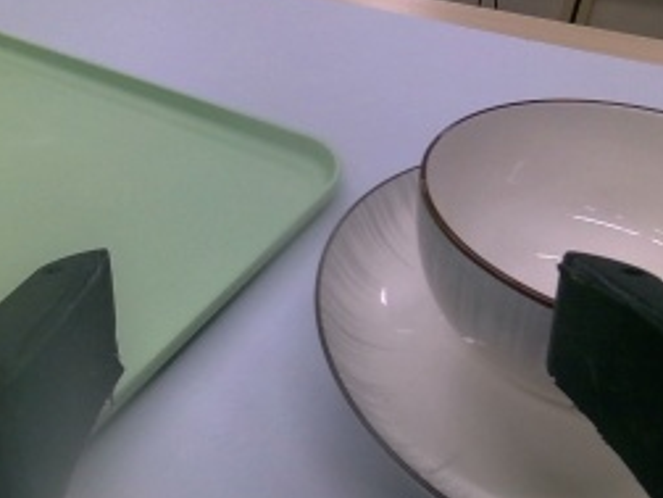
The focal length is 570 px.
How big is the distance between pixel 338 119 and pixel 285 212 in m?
0.100

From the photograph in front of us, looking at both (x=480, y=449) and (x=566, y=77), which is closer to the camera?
(x=480, y=449)

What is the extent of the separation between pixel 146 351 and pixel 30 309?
0.468 ft

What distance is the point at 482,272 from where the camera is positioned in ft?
0.493

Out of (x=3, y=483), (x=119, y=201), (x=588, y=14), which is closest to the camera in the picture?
(x=3, y=483)

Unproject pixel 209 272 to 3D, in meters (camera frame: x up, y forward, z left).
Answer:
(-0.010, 0.244, 0.053)

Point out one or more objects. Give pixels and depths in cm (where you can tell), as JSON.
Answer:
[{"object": "plate", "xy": [409, 364], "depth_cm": 20.8}, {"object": "bowl", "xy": [616, 212]}]

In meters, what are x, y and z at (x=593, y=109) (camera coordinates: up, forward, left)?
(0.050, 0.211, -0.092)

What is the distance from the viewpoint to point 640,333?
82 mm

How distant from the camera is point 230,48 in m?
0.426

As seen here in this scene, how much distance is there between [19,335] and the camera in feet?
0.226

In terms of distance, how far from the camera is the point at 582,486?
0.539 ft

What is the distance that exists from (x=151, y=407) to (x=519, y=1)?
1540 millimetres

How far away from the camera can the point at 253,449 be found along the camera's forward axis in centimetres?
18.6

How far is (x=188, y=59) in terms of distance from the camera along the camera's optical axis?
413 millimetres

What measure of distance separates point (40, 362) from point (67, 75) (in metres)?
0.374

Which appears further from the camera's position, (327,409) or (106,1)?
(106,1)

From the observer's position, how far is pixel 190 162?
30.7 cm
